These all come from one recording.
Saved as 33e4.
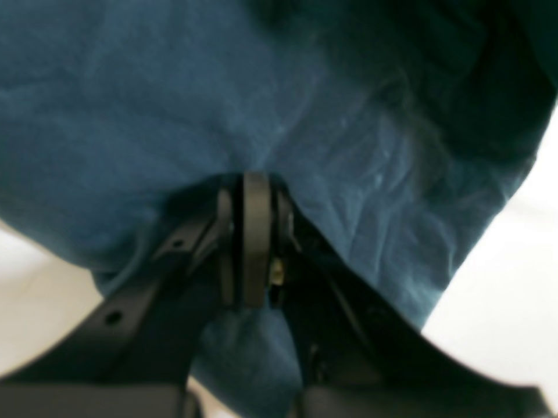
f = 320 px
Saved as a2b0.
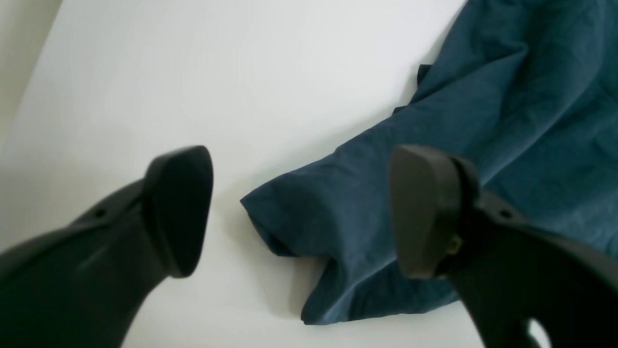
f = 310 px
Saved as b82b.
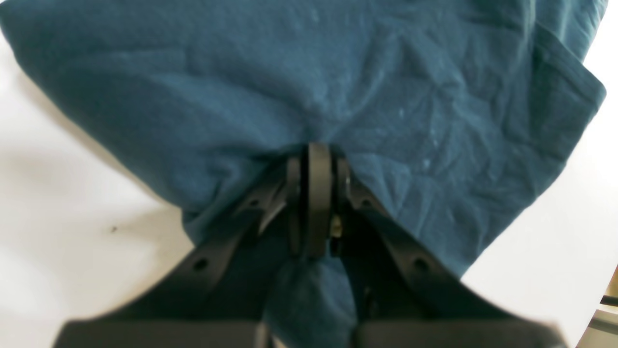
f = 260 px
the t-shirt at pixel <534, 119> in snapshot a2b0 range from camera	25 centimeters
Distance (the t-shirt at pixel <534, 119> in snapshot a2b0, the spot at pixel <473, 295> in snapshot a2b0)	23 centimeters
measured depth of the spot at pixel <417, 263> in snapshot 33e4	15 centimeters
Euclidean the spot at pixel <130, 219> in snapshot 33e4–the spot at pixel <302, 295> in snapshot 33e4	6 centimeters
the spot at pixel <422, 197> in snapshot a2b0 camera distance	8 centimeters
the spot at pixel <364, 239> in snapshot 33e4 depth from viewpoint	14 centimeters
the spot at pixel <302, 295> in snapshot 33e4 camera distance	8 centimeters
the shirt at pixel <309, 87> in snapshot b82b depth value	12 centimeters
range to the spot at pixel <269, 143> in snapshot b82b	11 centimeters
